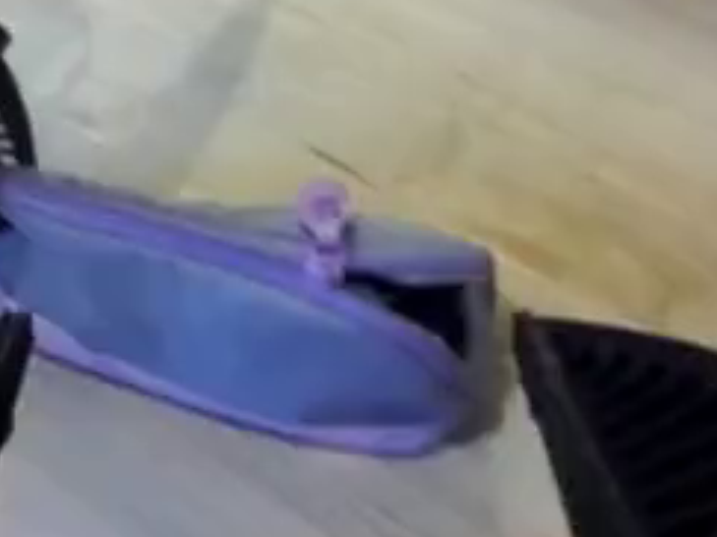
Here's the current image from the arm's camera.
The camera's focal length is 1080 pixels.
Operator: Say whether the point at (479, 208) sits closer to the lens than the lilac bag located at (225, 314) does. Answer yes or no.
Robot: no
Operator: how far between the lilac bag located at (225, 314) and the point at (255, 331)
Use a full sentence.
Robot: The distance from the lilac bag located at (225, 314) to the point at (255, 331) is 1.2 cm.
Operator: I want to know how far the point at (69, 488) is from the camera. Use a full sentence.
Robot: The depth of the point at (69, 488) is 43.8 cm.
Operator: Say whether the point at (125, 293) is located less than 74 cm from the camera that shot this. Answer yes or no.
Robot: yes
